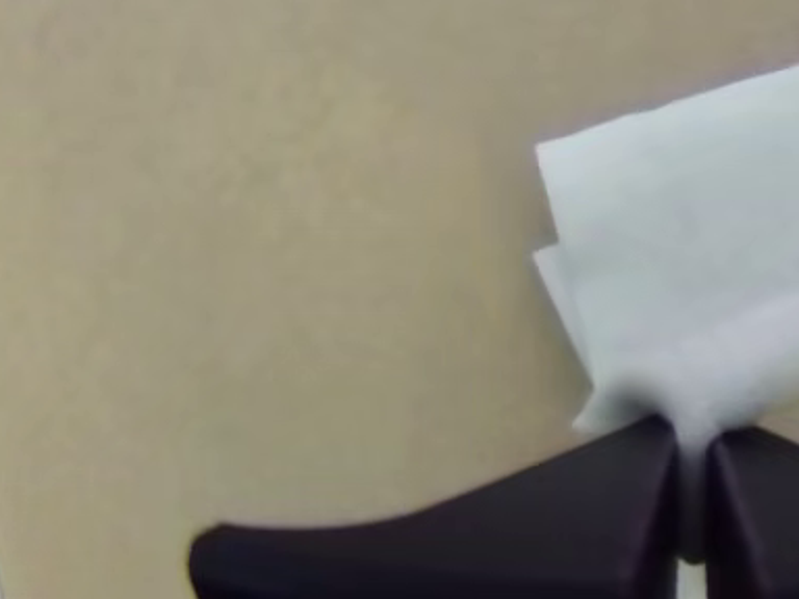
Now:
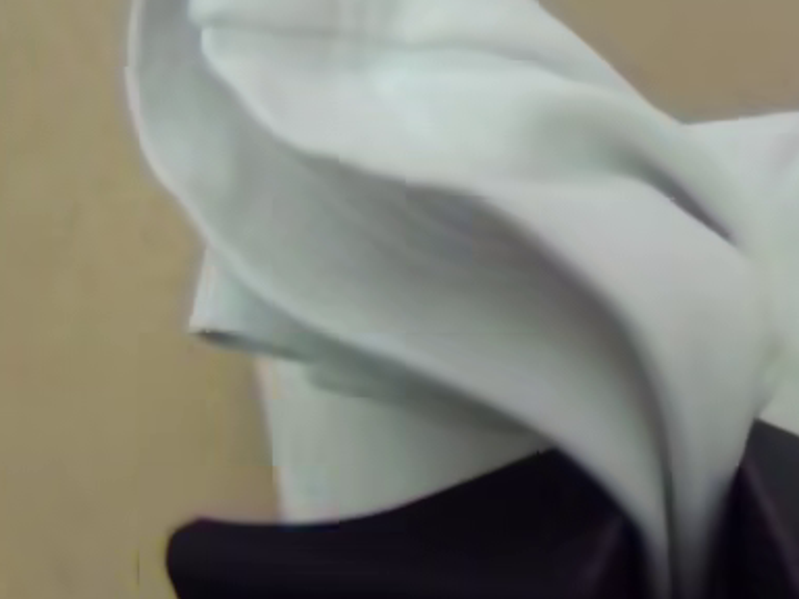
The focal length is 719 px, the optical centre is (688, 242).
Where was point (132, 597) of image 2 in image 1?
out of view
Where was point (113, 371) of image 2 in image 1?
[341, 383]
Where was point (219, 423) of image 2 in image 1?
[518, 437]
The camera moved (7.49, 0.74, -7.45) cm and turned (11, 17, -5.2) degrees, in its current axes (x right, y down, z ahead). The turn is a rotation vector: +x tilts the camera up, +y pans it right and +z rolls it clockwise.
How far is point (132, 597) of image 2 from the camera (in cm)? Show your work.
Same point in image 1: out of view, so can't triangulate
Estimated depth ≈ 17.5 cm
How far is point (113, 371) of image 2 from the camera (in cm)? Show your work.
Same point in image 1: (341, 383)
Lens distortion: too large to triangulate
Estimated depth ≈ 20.3 cm
